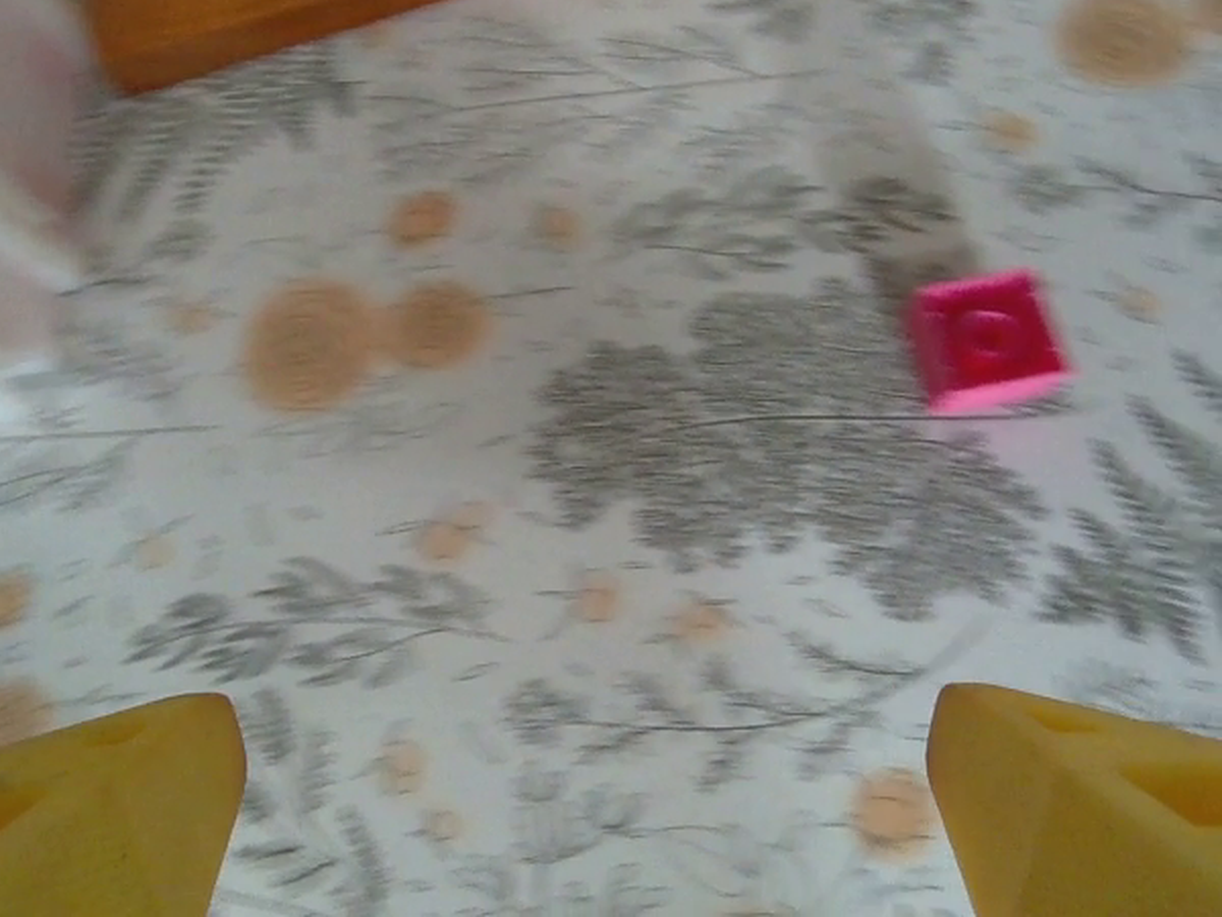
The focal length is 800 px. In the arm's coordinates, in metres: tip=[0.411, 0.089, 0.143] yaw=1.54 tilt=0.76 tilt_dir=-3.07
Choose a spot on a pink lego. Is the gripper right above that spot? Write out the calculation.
Pink lego: at (988, 351)
Spot straight below the gripper: (627, 707)
Error right in the image ≈ 0.100 m
Error up in the image ≈ 0.088 m
Image right, in the arm's axes = (cos(yaw), sin(yaw)) = (cos(1.54), sin(1.54)) = (0.031, 1.000)
Image up, in the arm's axes = (-sin(yaw), cos(yaw)) = (-1.000, 0.031)
Move = error right * image right + error up * image up = 0.100 * (0.031, 1.000) + 0.088 * (-1.000, 0.031) = (-0.085, 0.103) m
Goal = tip + move = (0.411, 0.089) + (-0.085, 0.103) = (0.326, 0.192) m
Length of the move = sqrt((-0.085)^2 + 0.103^2) = 0.134 m
Lined up (within 0.02 m)? 0.134 >= 0.02, so no
